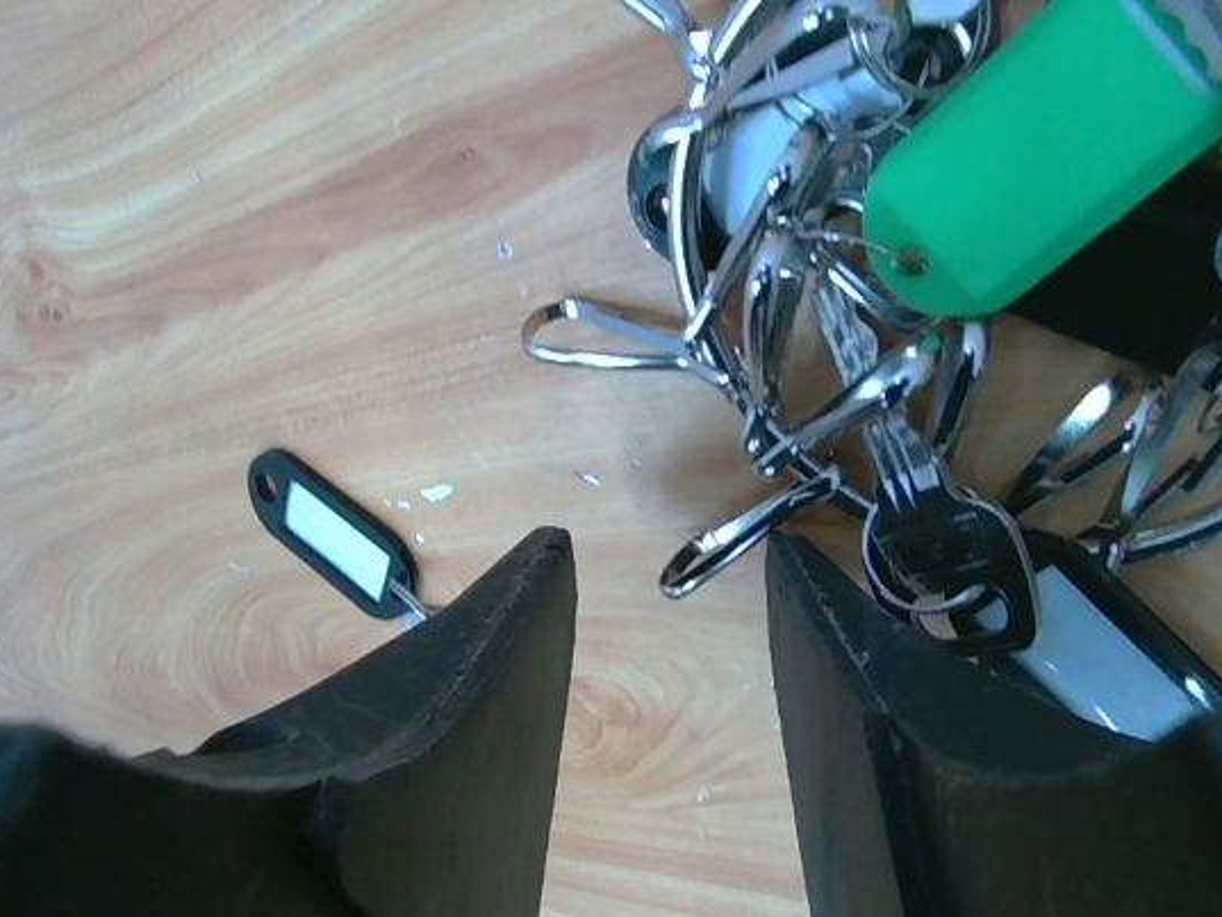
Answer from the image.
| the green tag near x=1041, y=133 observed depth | 10 cm |
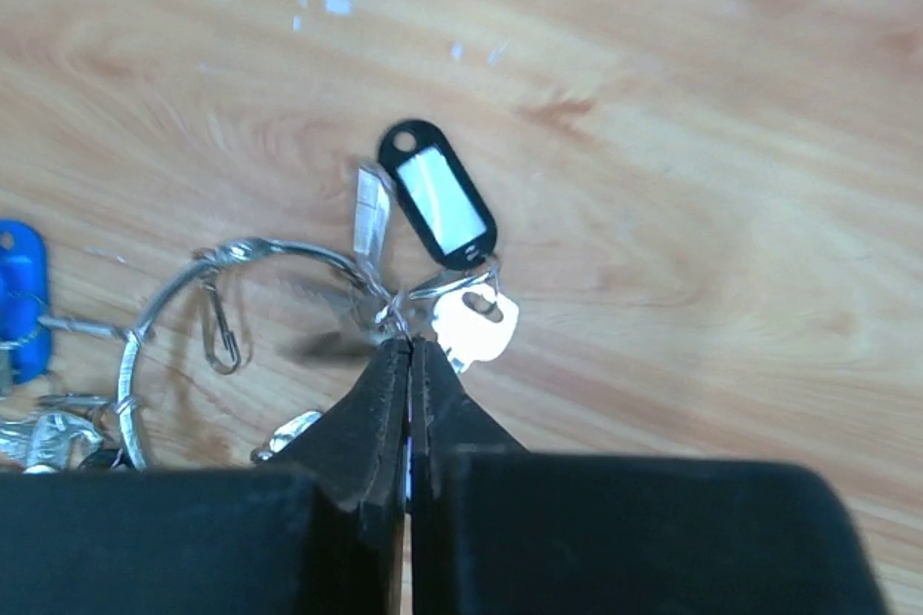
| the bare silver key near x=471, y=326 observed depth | 19 cm |
